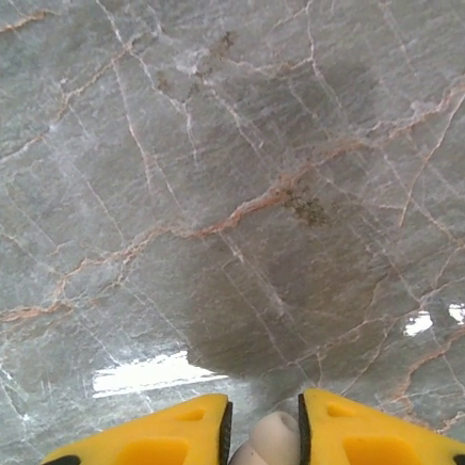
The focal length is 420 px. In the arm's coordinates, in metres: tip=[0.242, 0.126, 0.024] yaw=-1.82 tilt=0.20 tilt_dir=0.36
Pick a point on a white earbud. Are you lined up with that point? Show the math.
White earbud: pixel (269, 461)
Going straight down, the gripper lands at: (271, 379)
Offset right in the picture ≈ 0.001 m
Offset up in the picture ≈ -0.010 m
Picture right, in the arm's axes = (cos(yaw), sin(yaw)) = (cos(-1.82), sin(-1.82)) = (-0.247, -0.969)
Picture up, in the arm's axes = (-sin(yaw), cos(yaw)) = (0.969, -0.247)
Move = offset right × picture right + offset up × picture up = 0.001 × (-0.247, -0.969) + (-0.010) × (0.969, -0.247) = (-0.010, 0.002) m
Goal = tip + move = (0.242, 0.126) + (-0.010, 0.002) = (0.232, 0.128) m
Distance to move = √((-0.010)² + 0.002²) = 0.010 m
Lined up (within 0.02 m)? 0.010 < 0.02, so yes
